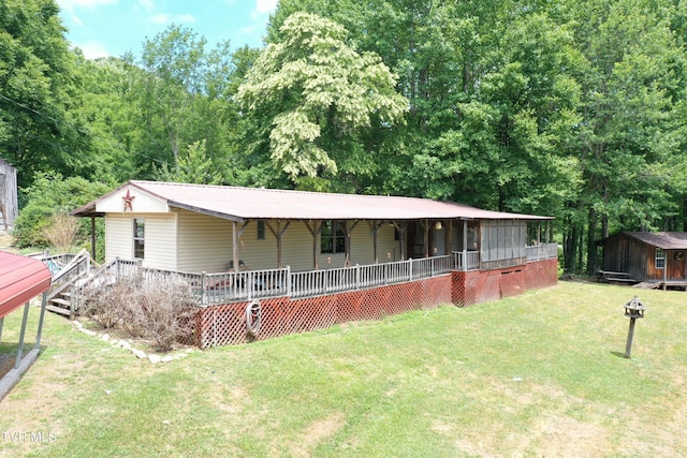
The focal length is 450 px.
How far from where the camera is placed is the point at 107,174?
33781 millimetres

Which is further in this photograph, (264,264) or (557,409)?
(264,264)

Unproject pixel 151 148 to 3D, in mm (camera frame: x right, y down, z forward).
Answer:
(-15156, -6368, 35656)

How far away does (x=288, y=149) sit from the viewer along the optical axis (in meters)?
24.3

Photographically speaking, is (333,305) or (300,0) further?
(300,0)

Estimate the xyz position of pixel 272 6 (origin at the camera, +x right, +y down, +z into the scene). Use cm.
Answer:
(-551, -1714, 3478)

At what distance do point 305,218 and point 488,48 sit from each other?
2169cm

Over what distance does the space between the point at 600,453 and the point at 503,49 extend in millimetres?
25189

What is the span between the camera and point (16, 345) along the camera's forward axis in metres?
9.55

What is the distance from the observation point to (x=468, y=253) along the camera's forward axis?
59.6 feet

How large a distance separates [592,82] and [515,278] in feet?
50.6

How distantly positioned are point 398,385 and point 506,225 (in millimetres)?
13253

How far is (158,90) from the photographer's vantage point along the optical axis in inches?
1364

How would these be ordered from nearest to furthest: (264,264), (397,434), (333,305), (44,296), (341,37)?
(397,434)
(44,296)
(333,305)
(264,264)
(341,37)

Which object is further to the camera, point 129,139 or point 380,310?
point 129,139

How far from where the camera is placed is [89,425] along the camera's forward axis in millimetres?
6664

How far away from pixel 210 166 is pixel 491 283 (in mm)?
22518

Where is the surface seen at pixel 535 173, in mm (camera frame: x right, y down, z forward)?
(11191, -3260, 26328)

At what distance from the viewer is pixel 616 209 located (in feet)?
87.9

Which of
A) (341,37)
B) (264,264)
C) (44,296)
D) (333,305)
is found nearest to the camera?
(44,296)

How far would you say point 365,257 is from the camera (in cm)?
1923

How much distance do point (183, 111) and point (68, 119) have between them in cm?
773

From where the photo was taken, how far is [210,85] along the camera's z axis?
120 ft
